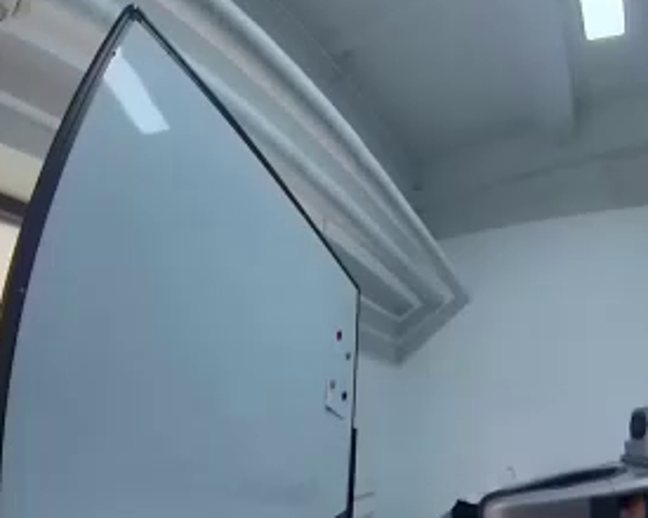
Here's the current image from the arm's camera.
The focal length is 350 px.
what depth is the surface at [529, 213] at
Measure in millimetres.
About 2442mm.
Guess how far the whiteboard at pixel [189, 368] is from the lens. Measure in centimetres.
About 49.9cm.
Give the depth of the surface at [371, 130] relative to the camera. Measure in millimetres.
About 2655mm.
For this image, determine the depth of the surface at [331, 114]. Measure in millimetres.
About 1116mm.
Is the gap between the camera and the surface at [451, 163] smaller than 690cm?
Yes.
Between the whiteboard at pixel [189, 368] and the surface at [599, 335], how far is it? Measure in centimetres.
About 231.6cm.
